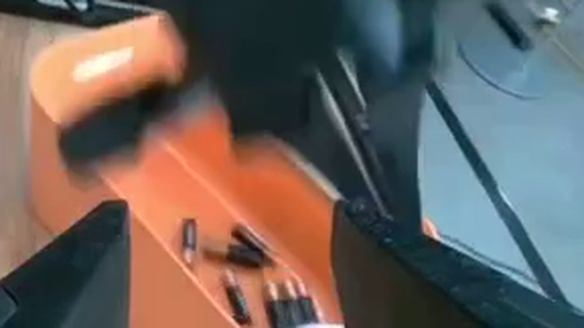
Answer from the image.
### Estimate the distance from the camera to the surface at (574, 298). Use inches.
84.1 inches.

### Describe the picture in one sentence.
Two dark gripper jaws frame an orange bin holding several small, dark, battery-like cylinders, with a blurry dark object above it.

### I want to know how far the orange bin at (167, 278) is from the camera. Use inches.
14.8 inches.

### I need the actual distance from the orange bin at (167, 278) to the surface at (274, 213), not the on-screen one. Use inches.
6.9 inches.

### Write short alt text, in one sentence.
A gripper's view of small dark cylinders in an orange bin.

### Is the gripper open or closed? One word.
Open

